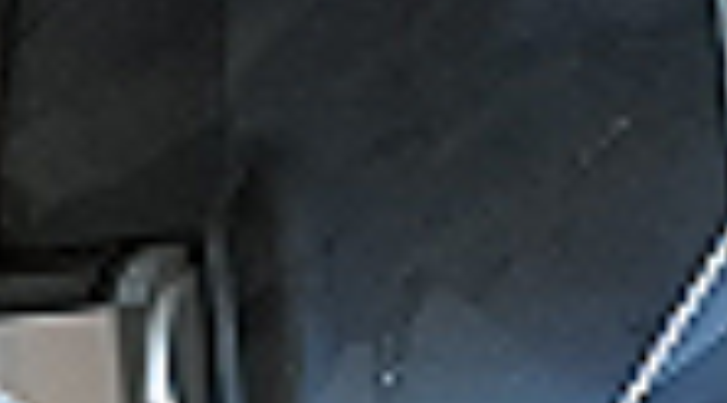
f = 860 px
Query: What's the range from the camera to point x=4, y=172? No need to be exact. Spell it out.
Result: fifty-two centimetres
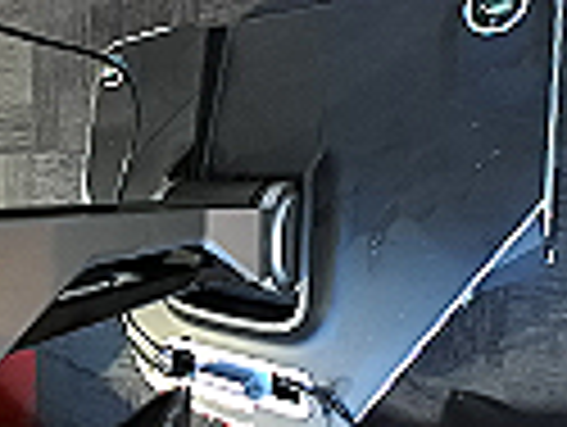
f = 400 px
Query: What's the range from the camera to point x=310, y=43? No need to be exact. Spell it out.
Result: fifty-four centimetres
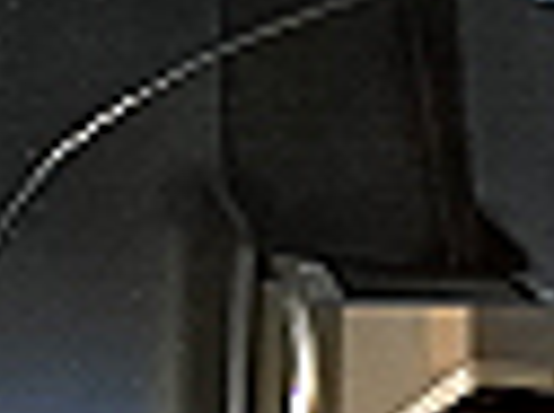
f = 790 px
Query: What's the range from the camera to point x=329, y=391? No need to be exact. Spell it out.
Result: thirty-six centimetres
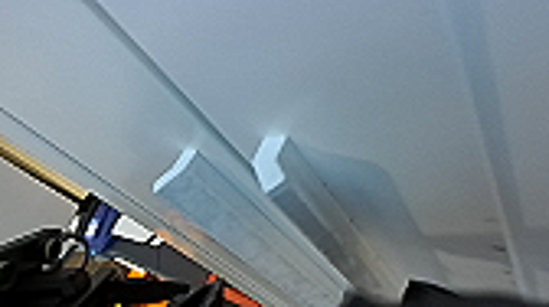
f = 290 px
Query: What's the range from the camera to point x=223, y=155? No need to be exact. Spell it out.
Result: fifteen centimetres
